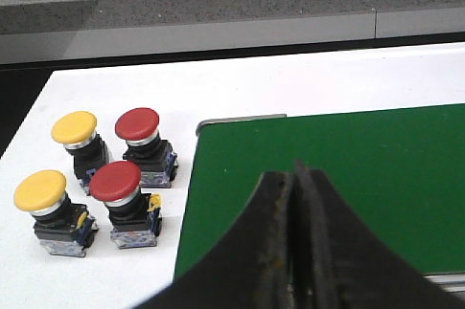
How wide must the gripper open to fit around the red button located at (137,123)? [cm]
3.7
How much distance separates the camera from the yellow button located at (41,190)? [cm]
35.7
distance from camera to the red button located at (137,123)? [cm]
40.7
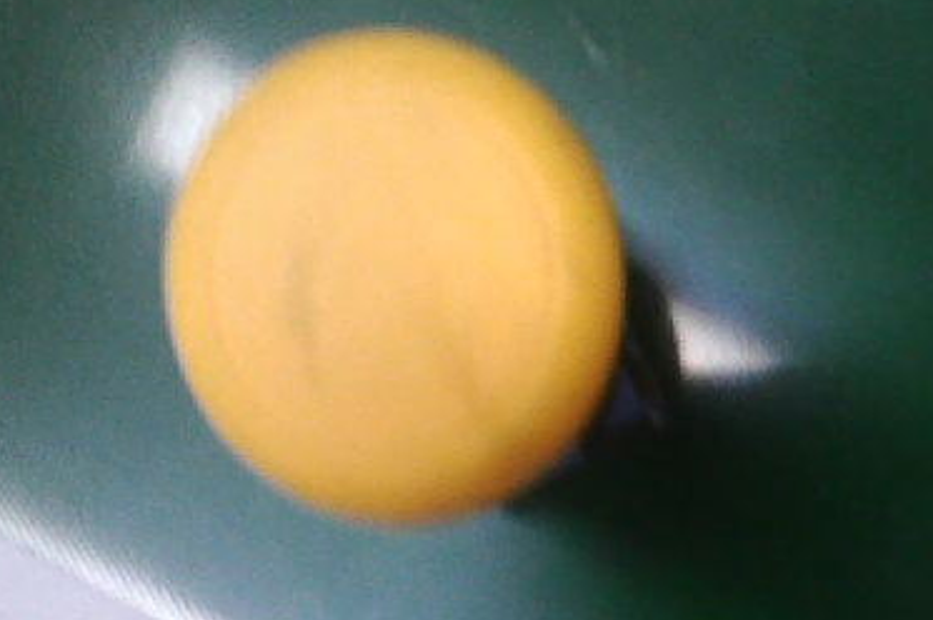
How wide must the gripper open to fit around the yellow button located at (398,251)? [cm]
3.8
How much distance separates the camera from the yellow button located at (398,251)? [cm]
9.7
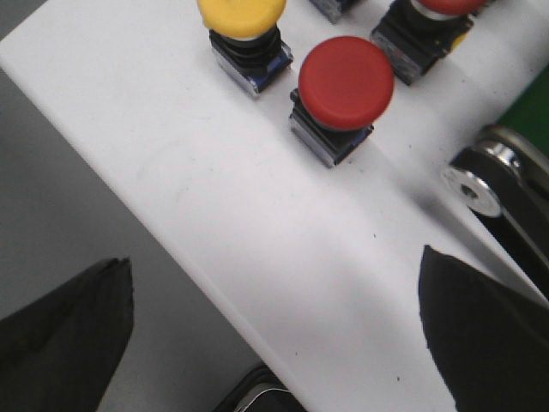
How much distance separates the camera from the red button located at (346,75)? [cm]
16.9
